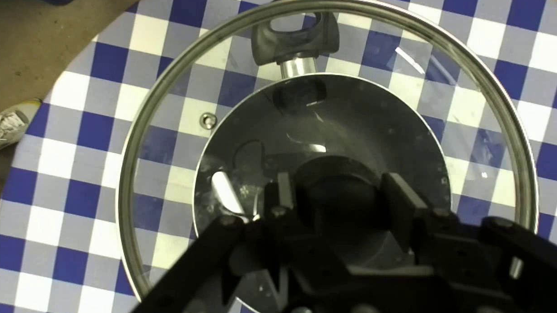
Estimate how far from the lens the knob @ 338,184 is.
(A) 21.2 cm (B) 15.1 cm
(B)
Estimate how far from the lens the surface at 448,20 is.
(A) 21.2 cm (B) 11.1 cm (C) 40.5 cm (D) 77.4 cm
(C)
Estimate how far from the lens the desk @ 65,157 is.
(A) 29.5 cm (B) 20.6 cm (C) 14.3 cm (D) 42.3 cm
(D)
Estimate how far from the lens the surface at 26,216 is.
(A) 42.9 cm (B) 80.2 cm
(A)
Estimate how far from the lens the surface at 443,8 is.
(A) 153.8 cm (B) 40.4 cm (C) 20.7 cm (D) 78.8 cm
(B)
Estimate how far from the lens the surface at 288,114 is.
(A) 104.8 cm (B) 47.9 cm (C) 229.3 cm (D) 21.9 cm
(D)
